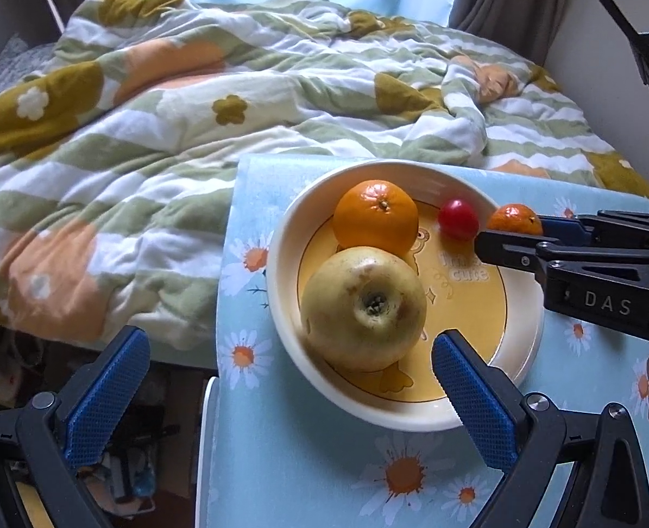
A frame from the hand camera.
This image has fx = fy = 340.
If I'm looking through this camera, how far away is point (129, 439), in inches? About 21 in.
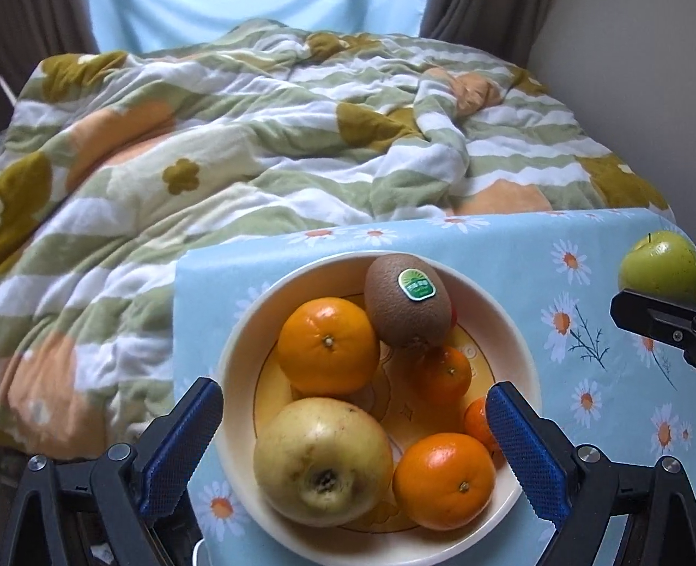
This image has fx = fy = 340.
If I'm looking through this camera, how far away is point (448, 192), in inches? About 20 in.
